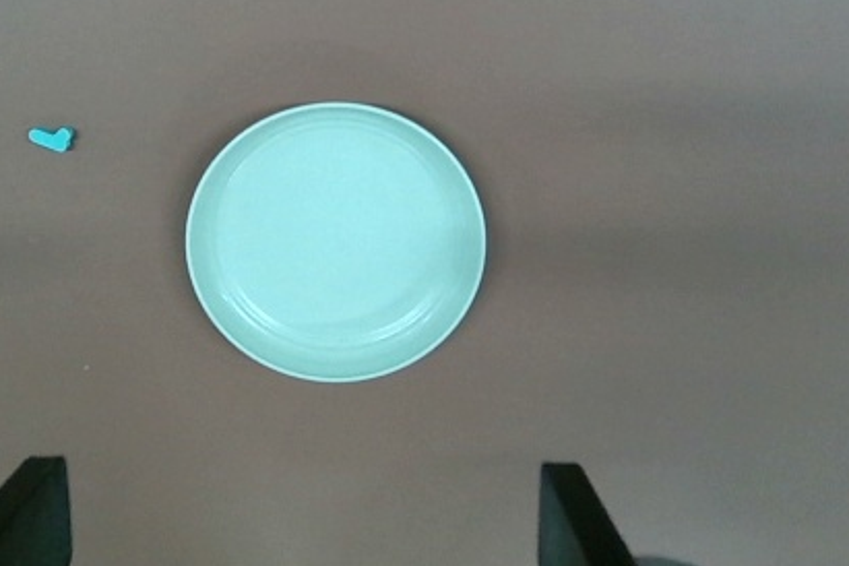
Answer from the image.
Question: Tool tip moves 30 inches along its heading. Still short of the blue plate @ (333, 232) afterwards? (Y/N)
Answer: N

